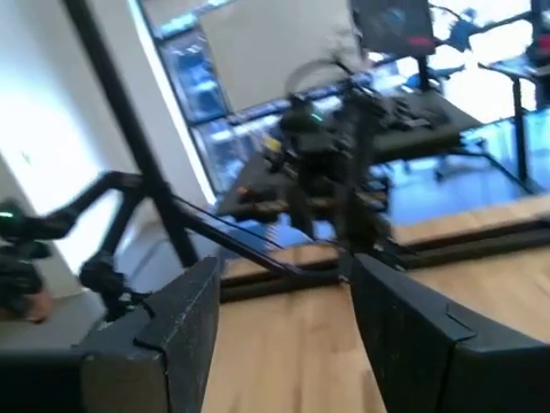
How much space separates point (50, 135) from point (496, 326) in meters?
3.709

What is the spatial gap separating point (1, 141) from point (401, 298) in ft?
11.179

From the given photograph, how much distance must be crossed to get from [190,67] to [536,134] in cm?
305.3

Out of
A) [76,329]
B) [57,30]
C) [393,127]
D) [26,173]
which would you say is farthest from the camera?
[57,30]

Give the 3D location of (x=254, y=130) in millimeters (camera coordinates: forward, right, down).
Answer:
(3679, -206, -755)

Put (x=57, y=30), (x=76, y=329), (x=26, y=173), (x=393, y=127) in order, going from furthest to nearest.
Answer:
(x=57, y=30), (x=26, y=173), (x=76, y=329), (x=393, y=127)

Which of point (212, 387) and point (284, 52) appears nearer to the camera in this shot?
point (212, 387)

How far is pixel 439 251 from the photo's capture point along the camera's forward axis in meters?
0.752

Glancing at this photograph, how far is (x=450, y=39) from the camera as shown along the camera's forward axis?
10.029 feet

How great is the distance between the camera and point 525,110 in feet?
8.044

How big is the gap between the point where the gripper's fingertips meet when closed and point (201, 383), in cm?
4.1

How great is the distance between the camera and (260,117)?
3.463 meters

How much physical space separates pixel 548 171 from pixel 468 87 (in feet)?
3.009

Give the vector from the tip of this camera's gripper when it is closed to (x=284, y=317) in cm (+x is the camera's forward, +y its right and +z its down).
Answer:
(62.2, 1.5, 19.9)

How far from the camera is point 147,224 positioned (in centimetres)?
425.5

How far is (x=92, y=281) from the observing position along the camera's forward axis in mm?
839

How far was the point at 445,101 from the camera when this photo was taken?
1.169 metres

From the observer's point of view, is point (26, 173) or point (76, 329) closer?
point (76, 329)

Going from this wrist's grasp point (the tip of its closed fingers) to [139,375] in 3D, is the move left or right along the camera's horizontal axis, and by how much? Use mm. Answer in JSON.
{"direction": "left", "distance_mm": 20}

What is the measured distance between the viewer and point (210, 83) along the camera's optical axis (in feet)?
11.599

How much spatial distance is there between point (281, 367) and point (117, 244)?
0.523 m

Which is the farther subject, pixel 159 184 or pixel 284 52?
pixel 284 52

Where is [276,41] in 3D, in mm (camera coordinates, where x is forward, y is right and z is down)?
(3059, 8, -1356)

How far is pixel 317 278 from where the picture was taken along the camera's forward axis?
0.779m

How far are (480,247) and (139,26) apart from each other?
3.367 metres

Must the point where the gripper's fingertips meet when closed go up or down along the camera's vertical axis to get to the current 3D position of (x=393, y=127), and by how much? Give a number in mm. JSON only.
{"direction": "up", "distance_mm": 245}

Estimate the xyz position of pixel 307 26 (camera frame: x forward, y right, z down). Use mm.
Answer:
(3008, 258, -1447)
